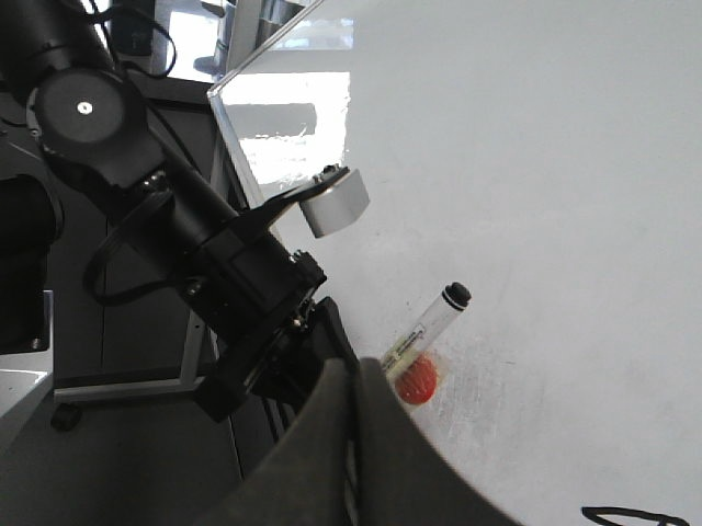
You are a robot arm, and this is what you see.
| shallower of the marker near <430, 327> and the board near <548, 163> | marker |
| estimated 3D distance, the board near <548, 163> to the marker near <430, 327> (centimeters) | 19.4 |
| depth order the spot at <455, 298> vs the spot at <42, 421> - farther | spot at <42, 421> |
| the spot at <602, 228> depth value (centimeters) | 37.7 |
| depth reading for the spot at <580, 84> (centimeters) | 44.3 |
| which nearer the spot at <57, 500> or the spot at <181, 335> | spot at <57, 500> |
